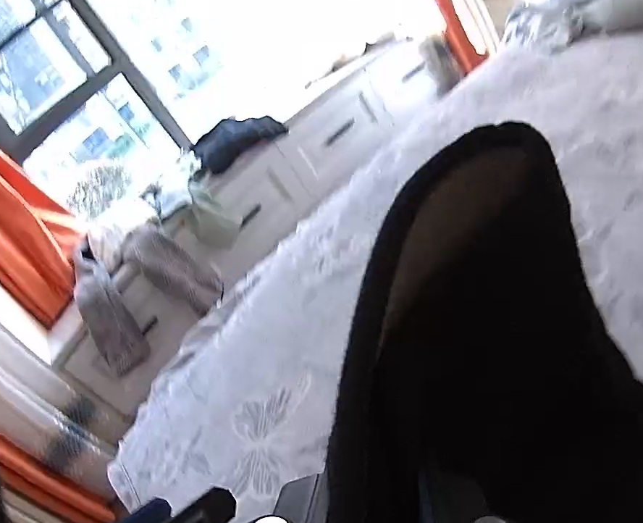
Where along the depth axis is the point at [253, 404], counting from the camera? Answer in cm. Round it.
Around 43 centimetres
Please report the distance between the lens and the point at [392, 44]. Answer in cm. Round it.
Around 163 centimetres
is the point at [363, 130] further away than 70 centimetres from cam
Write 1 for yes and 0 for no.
1
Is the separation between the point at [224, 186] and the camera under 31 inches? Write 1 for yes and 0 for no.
0
